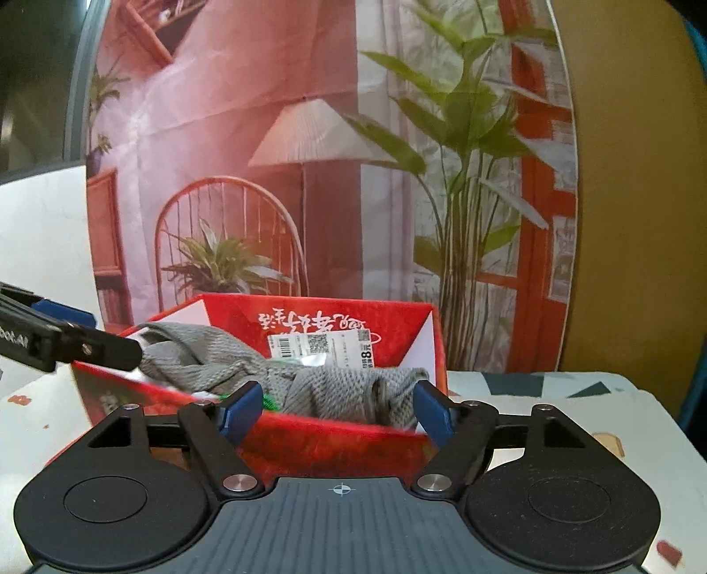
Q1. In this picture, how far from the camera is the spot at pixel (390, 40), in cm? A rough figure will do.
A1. 45

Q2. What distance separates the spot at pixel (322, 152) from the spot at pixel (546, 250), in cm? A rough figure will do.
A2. 44

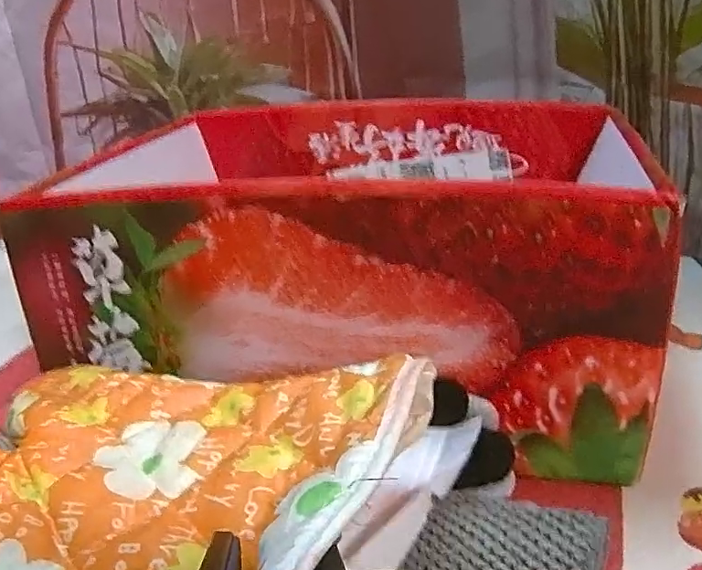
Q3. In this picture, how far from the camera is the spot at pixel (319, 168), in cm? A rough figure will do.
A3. 50

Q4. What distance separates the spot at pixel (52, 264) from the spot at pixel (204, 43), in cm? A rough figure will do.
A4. 51

